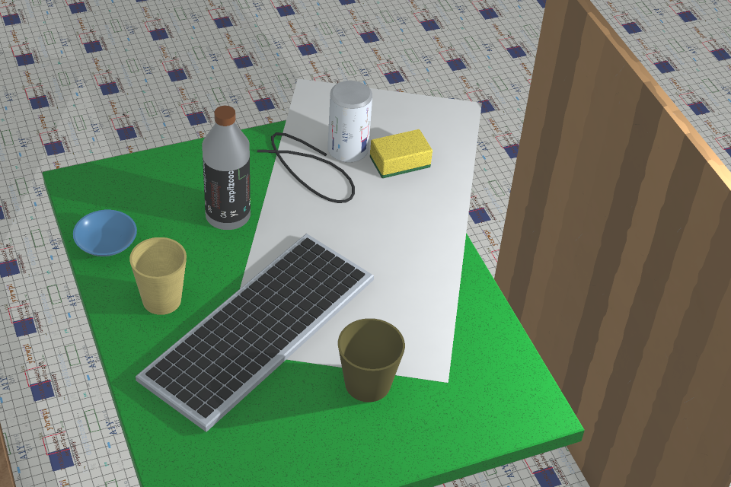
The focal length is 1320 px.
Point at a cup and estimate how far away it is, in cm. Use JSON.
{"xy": [370, 353], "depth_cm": 181.5}
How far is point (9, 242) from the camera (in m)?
2.872
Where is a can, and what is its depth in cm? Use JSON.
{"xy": [349, 121], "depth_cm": 204.7}
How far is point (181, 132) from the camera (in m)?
3.145
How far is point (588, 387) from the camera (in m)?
2.419
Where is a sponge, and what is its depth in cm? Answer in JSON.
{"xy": [400, 153], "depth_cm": 208.2}
